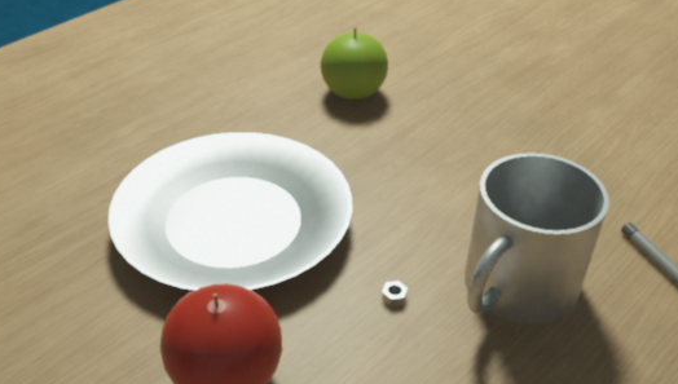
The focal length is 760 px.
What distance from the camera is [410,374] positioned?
0.504 m

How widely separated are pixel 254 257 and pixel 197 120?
0.663 ft

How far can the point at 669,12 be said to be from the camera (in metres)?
0.912

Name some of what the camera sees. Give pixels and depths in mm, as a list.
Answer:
- pen (676,274): 567 mm
- nut (393,288): 559 mm
- plate (229,211): 622 mm
- mug (528,255): 499 mm

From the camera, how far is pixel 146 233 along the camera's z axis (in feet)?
1.941

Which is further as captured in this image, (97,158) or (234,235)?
(97,158)

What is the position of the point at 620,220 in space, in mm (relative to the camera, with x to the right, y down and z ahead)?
(230, 24, 627)

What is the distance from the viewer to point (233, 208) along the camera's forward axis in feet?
2.051

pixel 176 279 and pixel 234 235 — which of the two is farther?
pixel 234 235

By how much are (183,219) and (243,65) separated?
0.251m

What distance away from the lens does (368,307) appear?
0.550 metres

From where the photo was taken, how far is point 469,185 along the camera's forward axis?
659mm

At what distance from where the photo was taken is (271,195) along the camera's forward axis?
0.638 metres

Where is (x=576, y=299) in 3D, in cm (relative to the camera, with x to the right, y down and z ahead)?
(17.0, 7.7, 54.7)

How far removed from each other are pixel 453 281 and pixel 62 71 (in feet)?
1.567

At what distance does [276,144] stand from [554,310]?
27.7 cm

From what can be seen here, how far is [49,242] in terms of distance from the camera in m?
0.597
